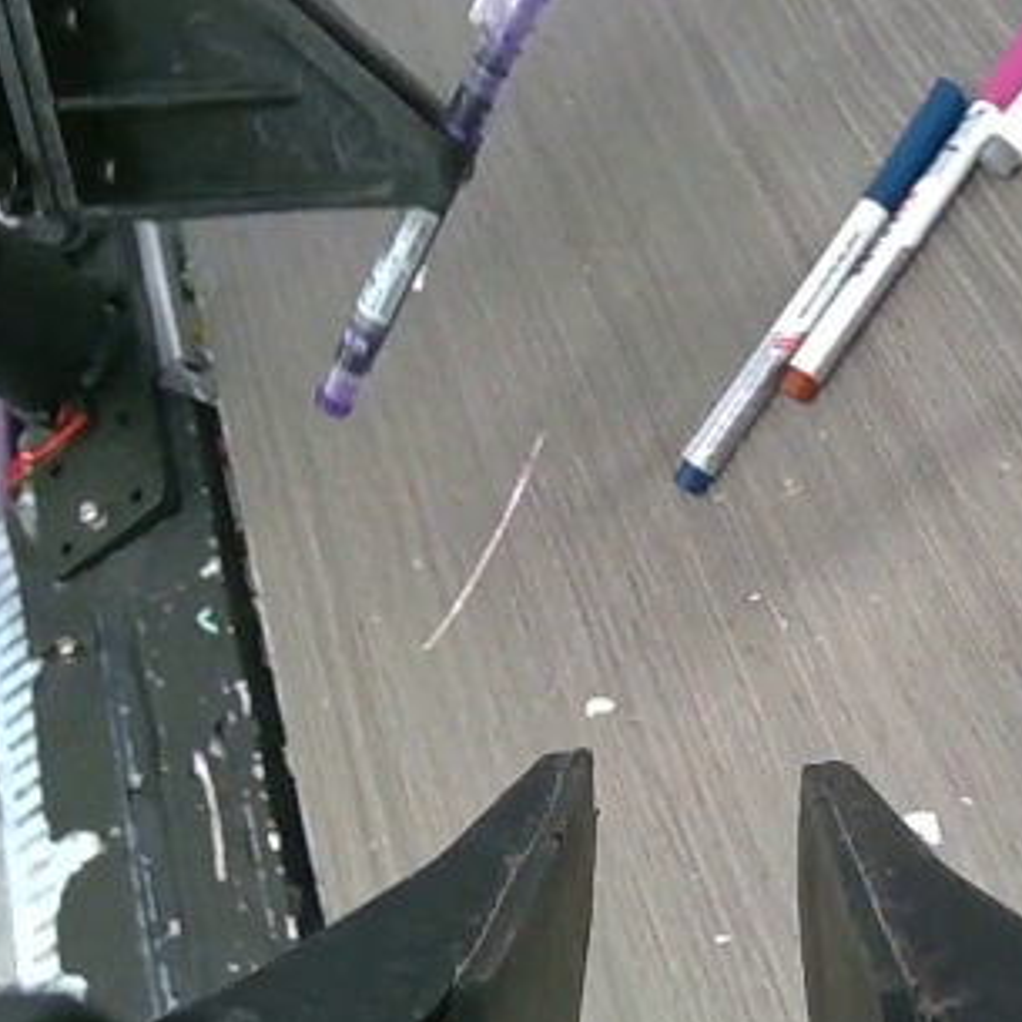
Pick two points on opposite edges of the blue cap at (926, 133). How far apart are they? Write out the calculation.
True span ≈ 3.9 cm
Edges: (881, 201), (958, 87)
Span in the image = √((958 − 881)² + (201 − 87)²) = 138 px
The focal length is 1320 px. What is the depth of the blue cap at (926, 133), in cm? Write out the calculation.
Distance from the camera = focal length × true span / span in the image = 1320 × 3.9 / 138 = 37.3 cm
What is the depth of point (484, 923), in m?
0.10
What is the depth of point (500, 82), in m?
0.27
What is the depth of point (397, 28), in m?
0.53
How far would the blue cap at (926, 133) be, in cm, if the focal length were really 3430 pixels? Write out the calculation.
Distance from the camera = focal length × true span / span in the image = 3430 × 3.9 / 138 = 96.9 cm
